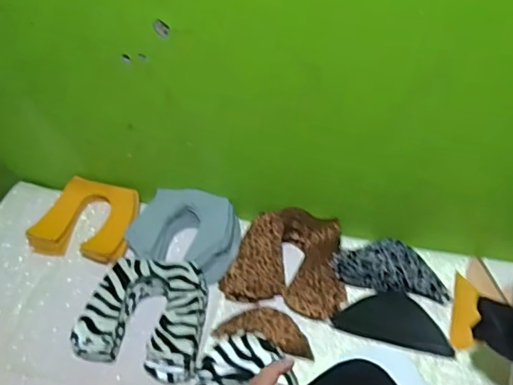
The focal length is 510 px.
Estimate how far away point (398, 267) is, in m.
0.69
